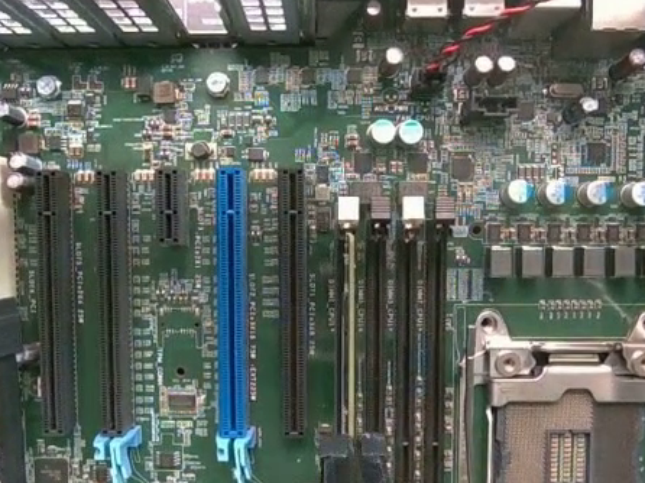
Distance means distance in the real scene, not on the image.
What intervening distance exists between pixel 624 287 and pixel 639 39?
3.32 inches

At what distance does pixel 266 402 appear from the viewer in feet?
0.647

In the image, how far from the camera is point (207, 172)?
19.6cm

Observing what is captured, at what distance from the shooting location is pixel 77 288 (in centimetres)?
19.6

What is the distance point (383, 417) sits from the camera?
195 millimetres

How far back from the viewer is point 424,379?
0.195 metres

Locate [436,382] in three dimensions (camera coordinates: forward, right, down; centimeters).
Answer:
(19.5, 3.9, 4.9)

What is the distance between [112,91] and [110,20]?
2.8cm

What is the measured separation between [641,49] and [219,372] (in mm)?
174

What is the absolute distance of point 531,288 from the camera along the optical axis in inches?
7.75

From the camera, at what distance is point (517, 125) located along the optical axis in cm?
19.6

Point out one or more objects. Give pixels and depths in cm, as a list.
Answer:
- CPU socket [567, 430]: 19.5 cm
- ram [350, 327]: 19.4 cm

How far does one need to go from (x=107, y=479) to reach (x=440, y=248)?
0.469 feet

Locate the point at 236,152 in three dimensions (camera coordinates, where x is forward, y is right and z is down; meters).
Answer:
(0.196, -0.030, -0.030)

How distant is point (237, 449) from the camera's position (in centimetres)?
18.4
